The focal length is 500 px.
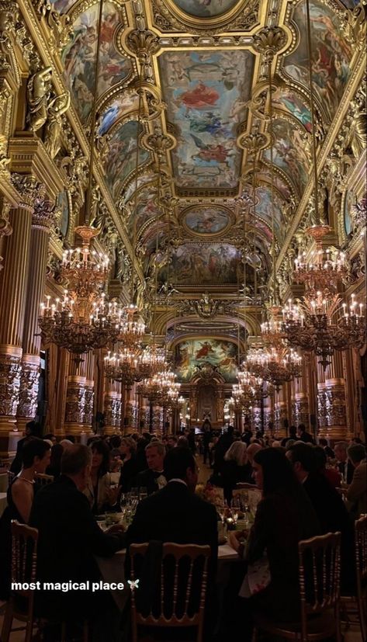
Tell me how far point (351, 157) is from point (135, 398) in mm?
15189

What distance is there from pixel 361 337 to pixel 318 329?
0.86 m

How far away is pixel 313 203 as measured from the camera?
606 inches

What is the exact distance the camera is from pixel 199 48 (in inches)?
522

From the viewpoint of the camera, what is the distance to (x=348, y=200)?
41.4 feet

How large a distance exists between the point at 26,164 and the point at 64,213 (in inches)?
144

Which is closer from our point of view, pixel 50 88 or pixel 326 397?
pixel 50 88

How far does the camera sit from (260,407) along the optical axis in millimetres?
27641

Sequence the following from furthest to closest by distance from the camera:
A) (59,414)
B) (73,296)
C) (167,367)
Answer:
(167,367), (59,414), (73,296)

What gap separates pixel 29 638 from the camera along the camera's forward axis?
10.1 feet

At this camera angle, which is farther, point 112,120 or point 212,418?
point 212,418

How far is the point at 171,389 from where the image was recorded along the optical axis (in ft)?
81.4

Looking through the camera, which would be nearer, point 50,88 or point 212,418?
point 50,88

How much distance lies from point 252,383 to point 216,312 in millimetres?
8010

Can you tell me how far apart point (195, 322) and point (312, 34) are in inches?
821

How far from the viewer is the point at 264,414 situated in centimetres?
2864

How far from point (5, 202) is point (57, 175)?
80.7 inches

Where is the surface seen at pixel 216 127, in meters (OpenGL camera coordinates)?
(1.11, 6.56, -17.03)

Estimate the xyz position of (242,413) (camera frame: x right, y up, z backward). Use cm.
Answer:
(409, -640, -3478)

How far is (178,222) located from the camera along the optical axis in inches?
945

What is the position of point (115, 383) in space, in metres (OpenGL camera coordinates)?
(-2.59, -2.35, -19.02)

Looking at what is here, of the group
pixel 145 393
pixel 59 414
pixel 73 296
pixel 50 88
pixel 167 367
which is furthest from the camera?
pixel 167 367

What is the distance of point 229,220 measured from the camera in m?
23.9
